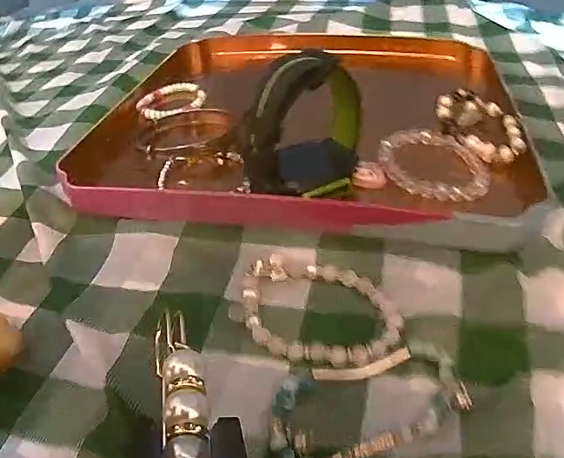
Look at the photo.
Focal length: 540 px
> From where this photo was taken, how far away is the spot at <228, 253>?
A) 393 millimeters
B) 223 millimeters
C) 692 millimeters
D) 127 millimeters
B
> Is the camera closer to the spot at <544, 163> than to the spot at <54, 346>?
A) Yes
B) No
B
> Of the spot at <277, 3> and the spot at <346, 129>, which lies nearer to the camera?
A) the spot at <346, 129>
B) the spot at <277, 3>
A
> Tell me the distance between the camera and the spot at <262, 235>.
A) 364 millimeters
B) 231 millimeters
B
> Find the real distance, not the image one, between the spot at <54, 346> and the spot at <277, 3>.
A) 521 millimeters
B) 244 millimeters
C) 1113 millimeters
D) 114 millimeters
A
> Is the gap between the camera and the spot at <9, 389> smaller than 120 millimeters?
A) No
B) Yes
A
